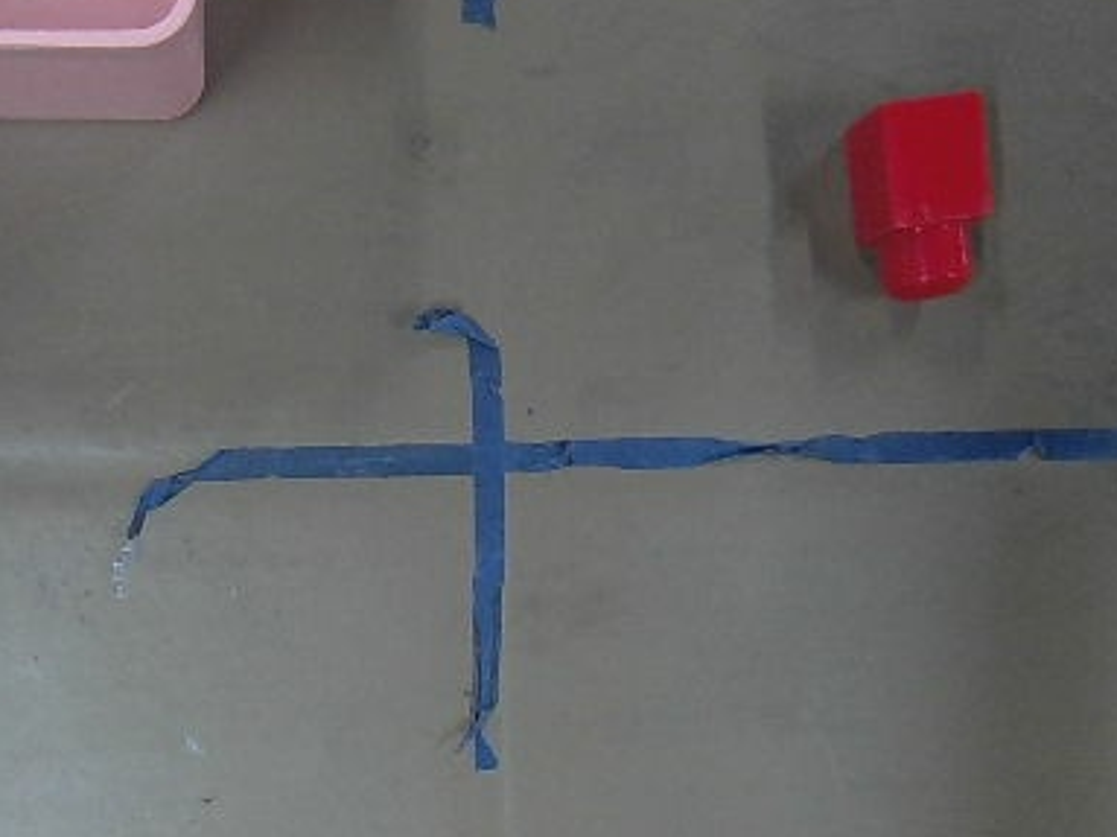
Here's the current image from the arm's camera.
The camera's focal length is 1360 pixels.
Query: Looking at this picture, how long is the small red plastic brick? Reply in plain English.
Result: Maybe 0.057 m.
